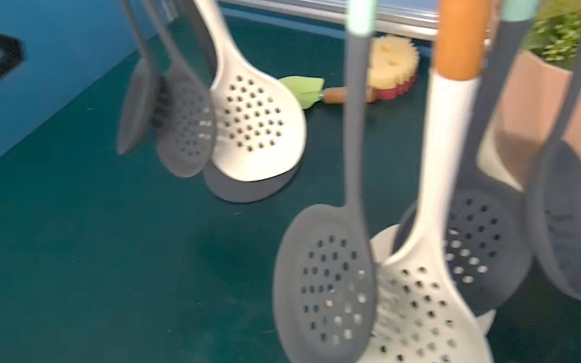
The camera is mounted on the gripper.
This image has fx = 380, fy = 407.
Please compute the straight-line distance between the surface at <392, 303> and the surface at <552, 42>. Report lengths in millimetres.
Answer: Roughly 248 mm.
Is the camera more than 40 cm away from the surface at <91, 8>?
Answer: Yes.
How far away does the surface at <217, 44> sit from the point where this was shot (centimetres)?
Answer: Roughly 35.8 cm.
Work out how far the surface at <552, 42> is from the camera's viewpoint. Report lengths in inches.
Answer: Roughly 11.9 in.
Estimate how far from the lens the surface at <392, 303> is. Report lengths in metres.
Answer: Roughly 0.252 m.
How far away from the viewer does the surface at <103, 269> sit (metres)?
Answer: Roughly 0.480 m.
